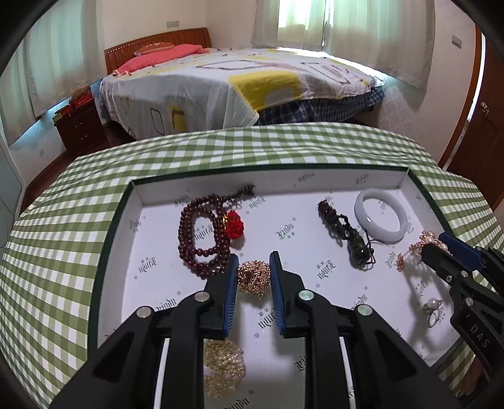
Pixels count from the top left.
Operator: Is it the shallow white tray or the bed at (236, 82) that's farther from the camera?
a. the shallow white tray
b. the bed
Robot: b. the bed
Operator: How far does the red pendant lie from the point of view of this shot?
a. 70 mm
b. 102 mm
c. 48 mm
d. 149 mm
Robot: d. 149 mm
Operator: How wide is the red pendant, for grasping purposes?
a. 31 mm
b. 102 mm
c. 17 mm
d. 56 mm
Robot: c. 17 mm
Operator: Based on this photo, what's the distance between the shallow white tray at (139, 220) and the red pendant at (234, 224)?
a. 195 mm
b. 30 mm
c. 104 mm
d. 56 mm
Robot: c. 104 mm
